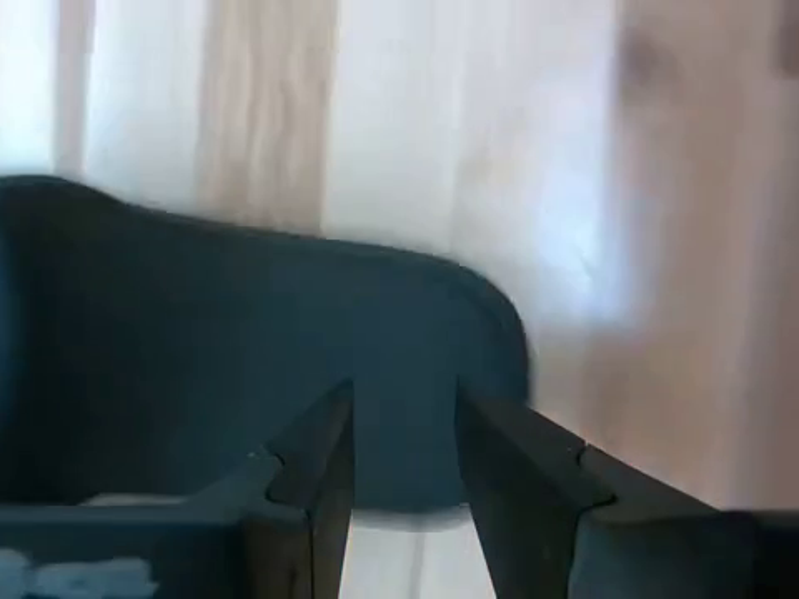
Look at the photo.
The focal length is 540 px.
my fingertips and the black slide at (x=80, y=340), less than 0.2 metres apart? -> yes
